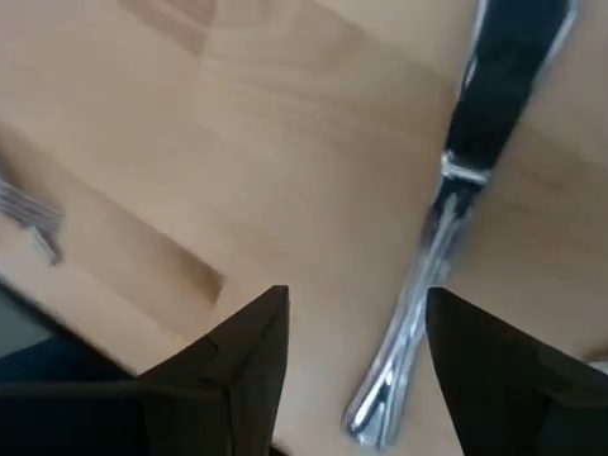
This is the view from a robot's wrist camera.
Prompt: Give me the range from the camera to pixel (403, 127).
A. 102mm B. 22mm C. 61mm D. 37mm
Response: A

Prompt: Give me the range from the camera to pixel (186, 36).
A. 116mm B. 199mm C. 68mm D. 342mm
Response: A

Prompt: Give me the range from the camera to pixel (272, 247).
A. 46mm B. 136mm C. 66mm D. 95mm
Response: B

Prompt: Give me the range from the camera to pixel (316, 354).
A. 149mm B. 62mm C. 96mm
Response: A

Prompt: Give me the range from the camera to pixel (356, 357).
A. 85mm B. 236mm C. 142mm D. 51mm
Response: C

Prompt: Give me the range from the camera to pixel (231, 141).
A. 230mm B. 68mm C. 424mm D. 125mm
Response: D

